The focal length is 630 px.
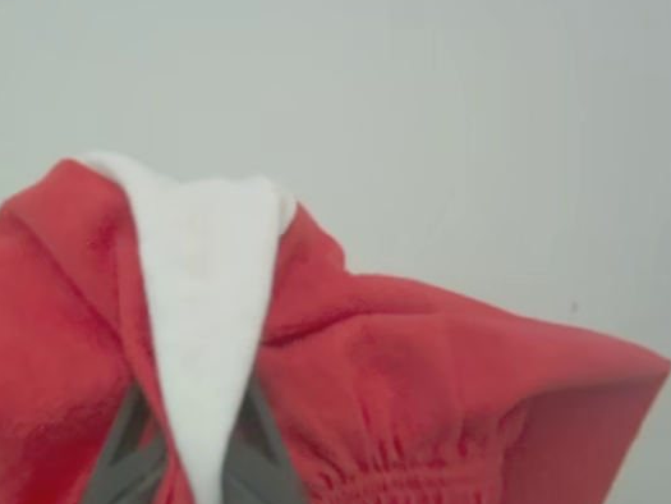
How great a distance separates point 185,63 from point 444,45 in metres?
0.161

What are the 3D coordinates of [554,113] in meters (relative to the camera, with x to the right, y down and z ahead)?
(0.131, -0.084, 0.437)

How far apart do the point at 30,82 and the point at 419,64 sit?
0.834ft

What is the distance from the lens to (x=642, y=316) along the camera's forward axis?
456 millimetres

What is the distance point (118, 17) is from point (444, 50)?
208mm

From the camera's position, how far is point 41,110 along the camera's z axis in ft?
1.322

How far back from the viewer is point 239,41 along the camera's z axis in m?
0.412

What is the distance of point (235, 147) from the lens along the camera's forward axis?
0.419 m

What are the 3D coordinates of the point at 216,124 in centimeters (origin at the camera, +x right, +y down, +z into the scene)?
(-7.7, -8.4, 41.6)

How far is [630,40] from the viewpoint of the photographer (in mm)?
437

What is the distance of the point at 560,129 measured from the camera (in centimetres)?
43.8

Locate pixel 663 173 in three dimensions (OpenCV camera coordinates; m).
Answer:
(0.199, -0.047, 0.448)

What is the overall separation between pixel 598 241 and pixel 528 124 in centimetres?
8.7

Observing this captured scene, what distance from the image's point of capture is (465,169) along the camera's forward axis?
435mm

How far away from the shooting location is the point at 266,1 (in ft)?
1.350

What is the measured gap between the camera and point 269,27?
41.3cm
